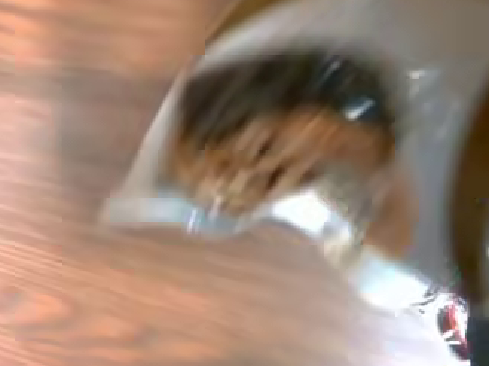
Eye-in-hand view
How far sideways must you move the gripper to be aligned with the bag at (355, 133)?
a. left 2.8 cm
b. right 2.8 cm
b
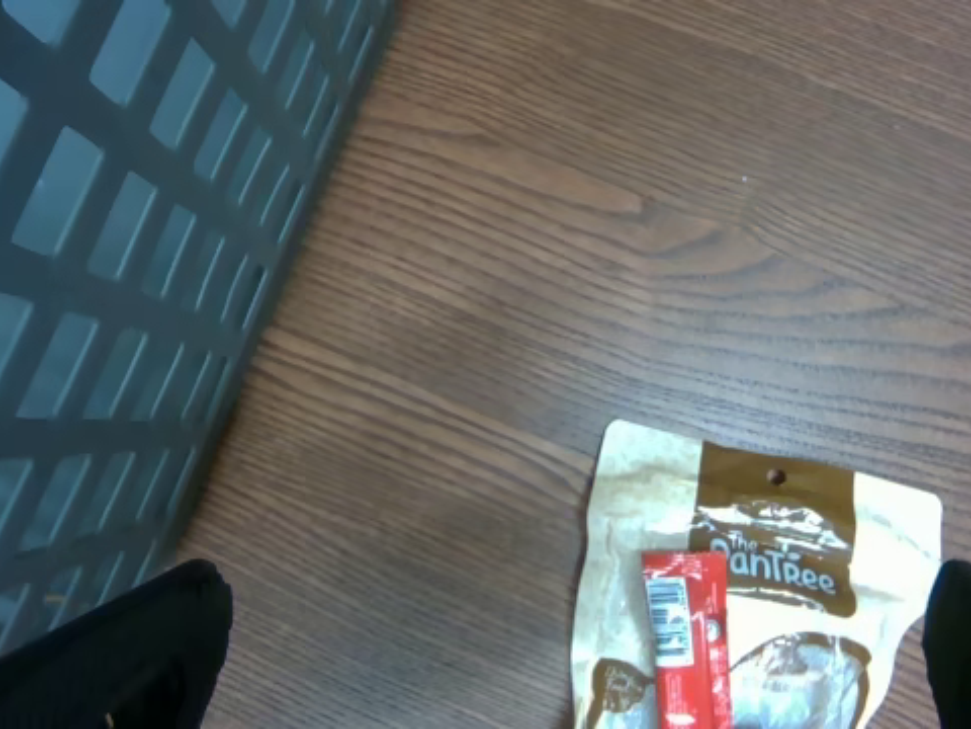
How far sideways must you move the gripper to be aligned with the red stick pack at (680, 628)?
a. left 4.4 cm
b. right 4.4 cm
b
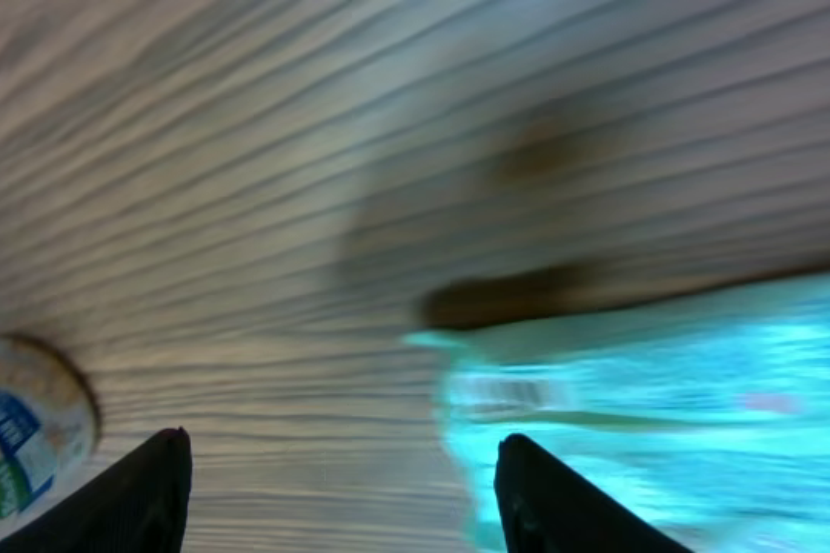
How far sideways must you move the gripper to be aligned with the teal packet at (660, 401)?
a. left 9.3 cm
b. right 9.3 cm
b
